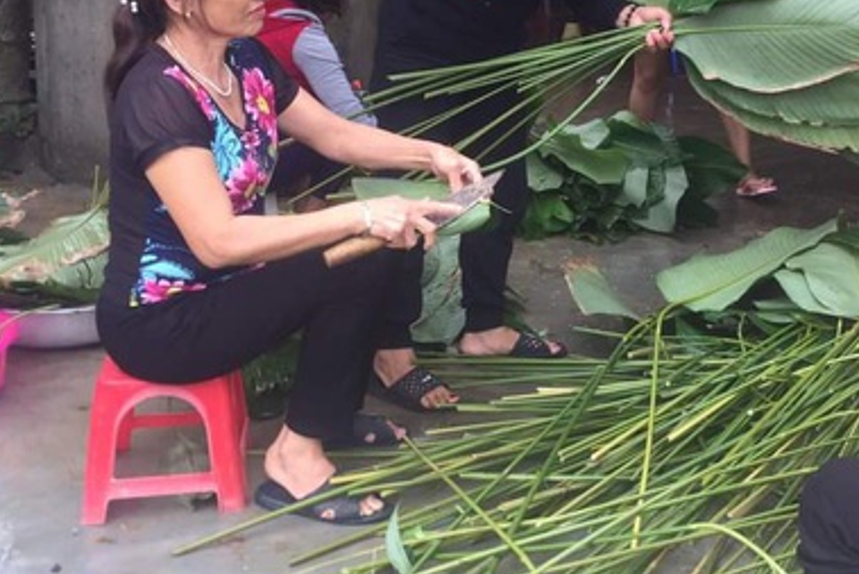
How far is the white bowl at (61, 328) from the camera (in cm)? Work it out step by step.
Opposite edges: (16, 331), (96, 326)
Actual size ≈ 21.4 cm
Size in pixels = √((96 - 16)² + (331 - 326)²) = 80 px
Focal length ≈ 1240 px
Depth = focal length · actual size / size in pixels = 1240 · 21.4 / 80 = 331.7 cm
